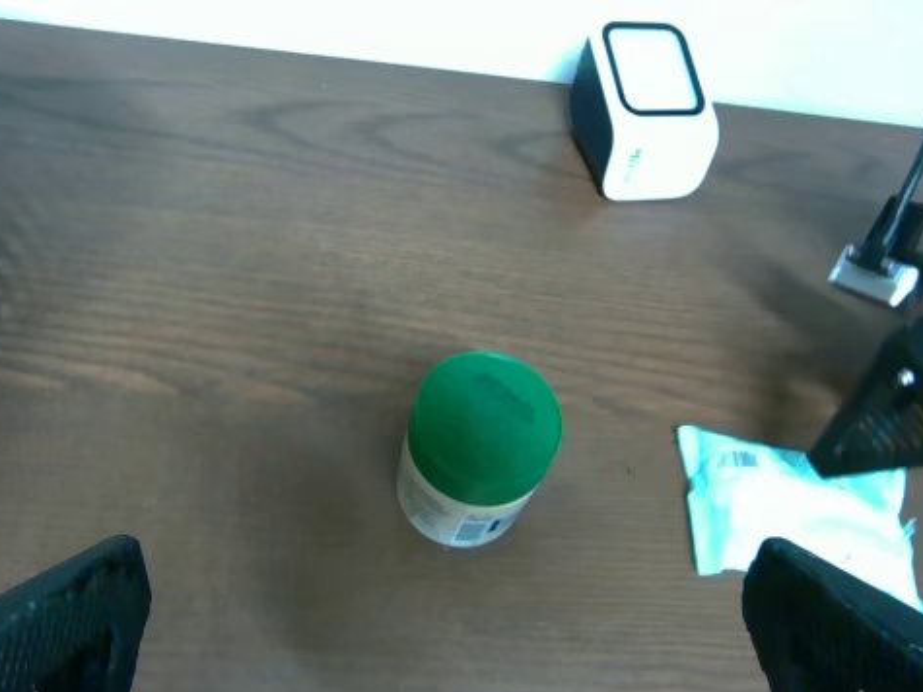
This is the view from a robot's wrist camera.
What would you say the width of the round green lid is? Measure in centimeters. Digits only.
6
